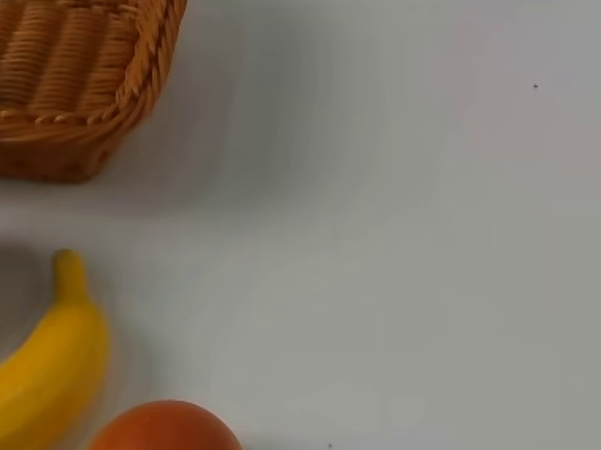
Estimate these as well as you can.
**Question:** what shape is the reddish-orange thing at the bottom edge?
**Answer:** it looks round like a ball, with its lower part cut off by the edge of the photo.

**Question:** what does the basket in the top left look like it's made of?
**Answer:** woven wicker or something similar

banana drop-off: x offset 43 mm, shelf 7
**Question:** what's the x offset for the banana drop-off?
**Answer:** 43 mm

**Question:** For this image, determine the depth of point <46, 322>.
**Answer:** I'd say 16.0 in.

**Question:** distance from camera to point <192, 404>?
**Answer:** 14.7 in from the camera.

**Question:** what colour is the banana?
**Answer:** yellow

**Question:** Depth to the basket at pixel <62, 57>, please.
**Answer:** I'd say 21.0 in.

